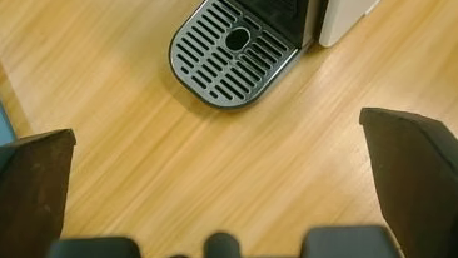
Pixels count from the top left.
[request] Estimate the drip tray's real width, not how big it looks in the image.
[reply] 0.082 m
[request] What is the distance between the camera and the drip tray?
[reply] 0.279 m
